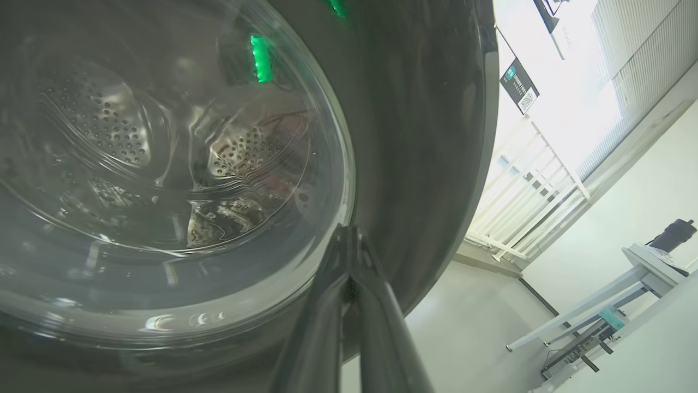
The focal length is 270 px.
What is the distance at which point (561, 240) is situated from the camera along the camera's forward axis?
270.8cm

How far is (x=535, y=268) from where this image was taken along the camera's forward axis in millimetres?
2777

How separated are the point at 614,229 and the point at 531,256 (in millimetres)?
764

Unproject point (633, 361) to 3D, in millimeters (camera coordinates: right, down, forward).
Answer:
(1124, 608, 976)

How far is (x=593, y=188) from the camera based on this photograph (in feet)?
8.778

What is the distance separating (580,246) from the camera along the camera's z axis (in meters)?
2.545

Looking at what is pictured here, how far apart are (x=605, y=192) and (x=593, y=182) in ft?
0.596

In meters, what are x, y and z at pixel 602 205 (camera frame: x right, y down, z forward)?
(2.507, -0.031, 2.544)

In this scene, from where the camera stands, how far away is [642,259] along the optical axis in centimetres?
118.6

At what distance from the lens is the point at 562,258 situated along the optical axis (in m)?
2.621

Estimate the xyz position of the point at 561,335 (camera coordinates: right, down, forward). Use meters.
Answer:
(1.501, 0.906, 1.822)

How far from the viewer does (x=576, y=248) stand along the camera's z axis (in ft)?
8.437

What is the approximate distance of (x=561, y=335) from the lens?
1.822m

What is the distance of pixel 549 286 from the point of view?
2.607m
